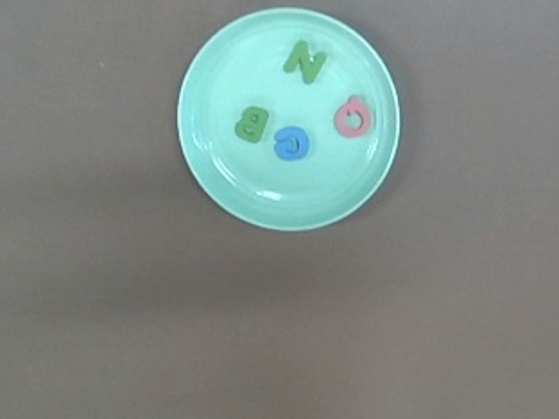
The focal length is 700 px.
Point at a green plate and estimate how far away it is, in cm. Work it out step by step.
Position in the image: (289, 99)
Edge pixels: (288, 9), (288, 230)
Apparent size = 230 - 9 = 221 px
Physical size: about 19.8 cm
Distance from the camera = focal length * physical size / apparent size = 700 * 19.8 / 221 = 62.7 cm
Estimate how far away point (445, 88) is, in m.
0.638
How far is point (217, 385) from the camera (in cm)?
70.7
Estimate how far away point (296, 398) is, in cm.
71.0
